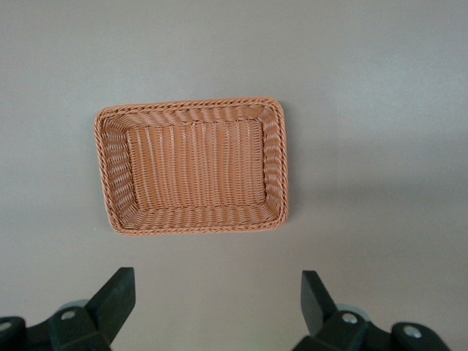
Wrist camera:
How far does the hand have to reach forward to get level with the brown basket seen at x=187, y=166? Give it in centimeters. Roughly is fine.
42 cm
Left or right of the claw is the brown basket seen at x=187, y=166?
Left
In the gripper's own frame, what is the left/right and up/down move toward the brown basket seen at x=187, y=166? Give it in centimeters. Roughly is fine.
Left 9 cm, then up 5 cm
